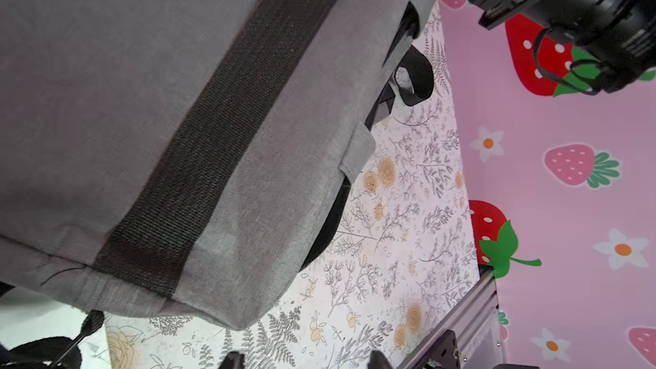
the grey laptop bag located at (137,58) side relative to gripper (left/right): left
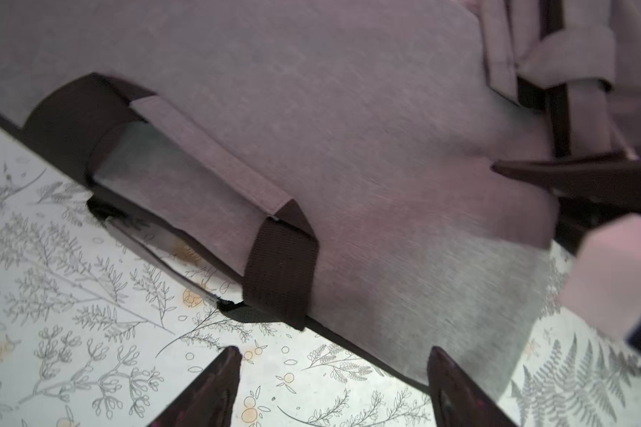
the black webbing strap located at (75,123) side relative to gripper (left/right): left
